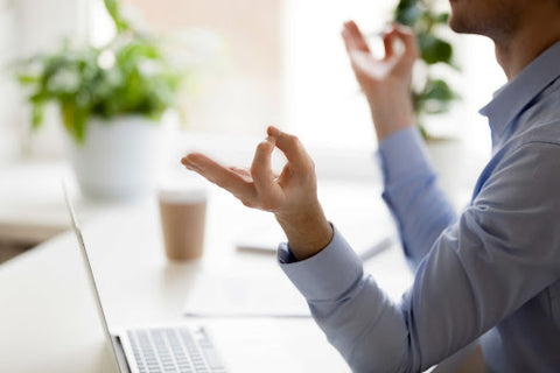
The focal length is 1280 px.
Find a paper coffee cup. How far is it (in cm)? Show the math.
Position in the image: (183, 219)
Opposite edges: (181, 183), (184, 260)
Span in the image = sqrt((184 - 181)**2 + (260 - 183)**2) = 77 px
Actual span ~ 12.3 cm
Distance from the camera = focal length * actual span / span in the image = 1280 * 12.3 / 77 = 204.5 cm
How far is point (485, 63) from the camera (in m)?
2.704
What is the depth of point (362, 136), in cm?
286.0
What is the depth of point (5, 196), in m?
2.555
